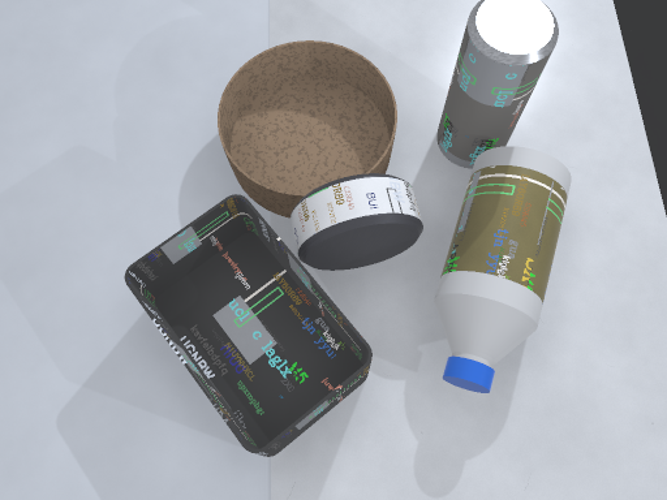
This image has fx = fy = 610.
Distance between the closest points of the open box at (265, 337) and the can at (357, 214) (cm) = 0.5
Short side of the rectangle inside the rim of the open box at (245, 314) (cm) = 8.8
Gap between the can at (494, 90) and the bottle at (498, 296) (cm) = 0.9
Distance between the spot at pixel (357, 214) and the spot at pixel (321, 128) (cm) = 13.7
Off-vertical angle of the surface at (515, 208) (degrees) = 85
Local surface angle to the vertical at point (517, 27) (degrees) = 90
